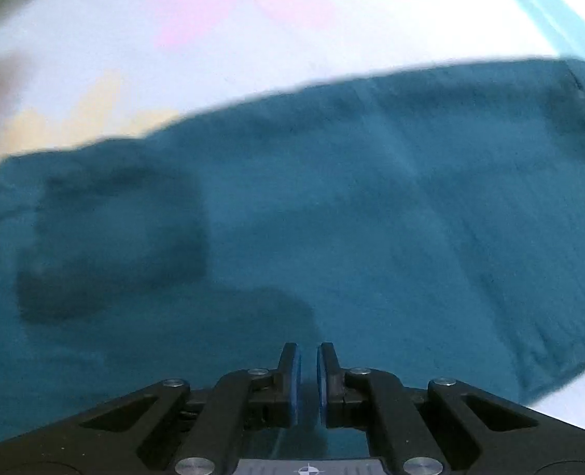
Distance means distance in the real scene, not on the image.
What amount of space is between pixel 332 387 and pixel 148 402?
49 millimetres

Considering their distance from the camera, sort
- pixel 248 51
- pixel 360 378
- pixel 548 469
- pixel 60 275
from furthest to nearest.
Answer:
1. pixel 248 51
2. pixel 60 275
3. pixel 360 378
4. pixel 548 469

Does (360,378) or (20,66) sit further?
(20,66)

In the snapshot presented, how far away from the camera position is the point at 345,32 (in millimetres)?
260

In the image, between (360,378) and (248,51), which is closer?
(360,378)

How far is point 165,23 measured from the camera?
0.28m

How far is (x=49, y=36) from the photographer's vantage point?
1.010 ft

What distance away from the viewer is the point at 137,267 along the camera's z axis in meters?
0.18

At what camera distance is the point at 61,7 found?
1.109 feet

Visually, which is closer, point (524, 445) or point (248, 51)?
point (524, 445)

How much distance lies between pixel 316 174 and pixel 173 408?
141mm

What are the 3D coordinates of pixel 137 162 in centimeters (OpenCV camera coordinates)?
(-8.7, -4.3, 20.1)

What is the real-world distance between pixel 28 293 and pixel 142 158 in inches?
3.90

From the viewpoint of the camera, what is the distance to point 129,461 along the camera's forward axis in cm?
5.6

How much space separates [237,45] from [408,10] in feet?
0.47

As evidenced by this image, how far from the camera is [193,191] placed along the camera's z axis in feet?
0.63

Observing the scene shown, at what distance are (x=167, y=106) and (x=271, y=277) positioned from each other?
0.14 metres

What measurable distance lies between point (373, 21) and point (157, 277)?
245 millimetres

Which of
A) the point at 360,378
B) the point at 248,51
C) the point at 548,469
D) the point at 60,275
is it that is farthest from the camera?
the point at 248,51

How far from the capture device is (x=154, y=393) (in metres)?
0.09

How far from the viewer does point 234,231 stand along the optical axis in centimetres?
18.3

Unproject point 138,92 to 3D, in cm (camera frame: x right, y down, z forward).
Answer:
(-11.0, -10.5, 24.8)

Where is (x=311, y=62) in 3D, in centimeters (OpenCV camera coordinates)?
(1.2, -12.0, 24.5)
